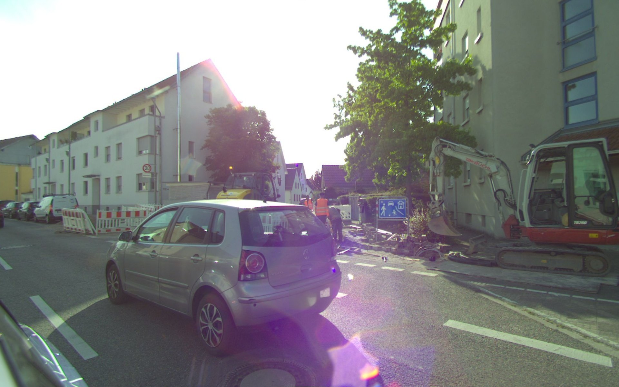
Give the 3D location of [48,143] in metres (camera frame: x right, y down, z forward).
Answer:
(-33.36, -6.18, 41.96)

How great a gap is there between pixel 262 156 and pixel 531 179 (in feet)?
76.0

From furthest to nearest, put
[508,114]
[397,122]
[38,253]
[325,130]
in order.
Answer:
[325,130] → [397,122] → [508,114] → [38,253]

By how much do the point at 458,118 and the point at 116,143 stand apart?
26.4m

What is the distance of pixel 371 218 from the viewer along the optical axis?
52.4ft

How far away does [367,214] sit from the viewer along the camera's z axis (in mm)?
16195

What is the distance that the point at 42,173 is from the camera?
4206cm

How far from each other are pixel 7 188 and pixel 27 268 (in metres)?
60.8

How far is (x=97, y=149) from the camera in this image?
3039 cm

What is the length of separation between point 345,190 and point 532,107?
1873 centimetres

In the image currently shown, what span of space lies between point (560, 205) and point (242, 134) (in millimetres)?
22136

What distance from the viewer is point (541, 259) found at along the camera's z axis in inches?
253

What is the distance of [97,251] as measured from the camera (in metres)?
10.3

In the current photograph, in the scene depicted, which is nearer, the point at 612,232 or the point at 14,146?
the point at 612,232

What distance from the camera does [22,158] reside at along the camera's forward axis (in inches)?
2128

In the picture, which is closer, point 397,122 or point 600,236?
point 600,236

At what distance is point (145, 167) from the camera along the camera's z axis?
24247 millimetres

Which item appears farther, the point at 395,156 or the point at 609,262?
the point at 395,156

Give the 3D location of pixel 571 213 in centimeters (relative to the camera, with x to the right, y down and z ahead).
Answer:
(513, 39, 617)

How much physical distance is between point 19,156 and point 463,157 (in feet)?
227

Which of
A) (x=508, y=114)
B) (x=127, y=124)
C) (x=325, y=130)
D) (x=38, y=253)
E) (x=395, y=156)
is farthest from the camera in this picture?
(x=127, y=124)

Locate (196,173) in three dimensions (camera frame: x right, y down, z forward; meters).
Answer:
(-9.11, -1.55, 27.11)

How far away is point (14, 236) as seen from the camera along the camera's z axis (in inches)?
600
